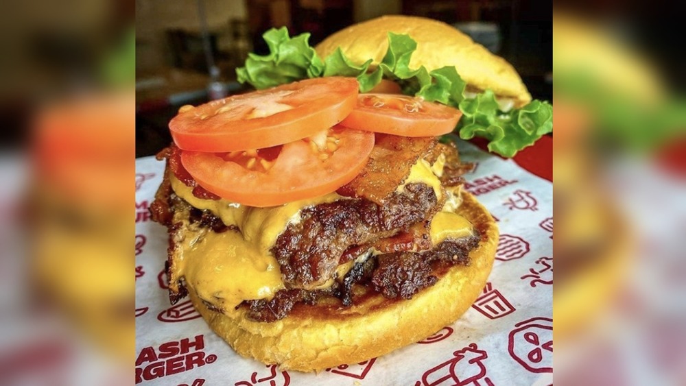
Question: Camera distance of the tomato slice near (282, 169) (millimeters)? Answer in a sentence.
Answer: The camera is 230 millimetres from the tomato slice near (282, 169).

Question: What is the longest measurement of the curly lettuce (millimeters)? Tell me briefly.
Answer: Around 157 millimetres long.

Question: Who's farther from the camera here, the toasted bun near (363, 318) or the curly lettuce? Tell me briefly.
Answer: The curly lettuce, by depth.

Question: depth of the top bun near (430, 53)
Give it in millimeters. Tell me briefly.
Answer: Estimated at 358 millimetres.

